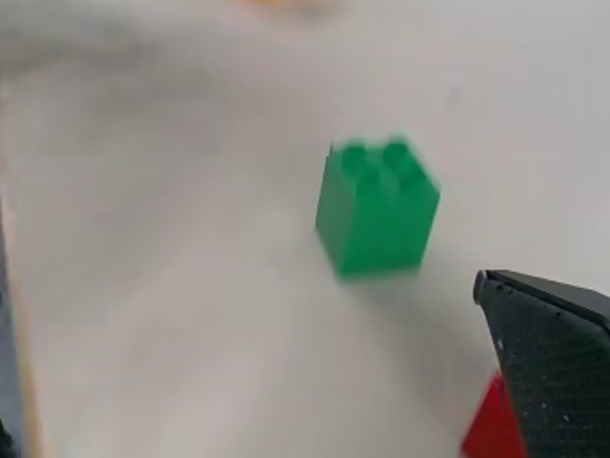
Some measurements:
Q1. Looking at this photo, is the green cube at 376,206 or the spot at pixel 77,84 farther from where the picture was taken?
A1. the spot at pixel 77,84

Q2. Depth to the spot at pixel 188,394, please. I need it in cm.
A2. around 21.2cm

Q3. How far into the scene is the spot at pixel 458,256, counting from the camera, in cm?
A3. around 27.3cm

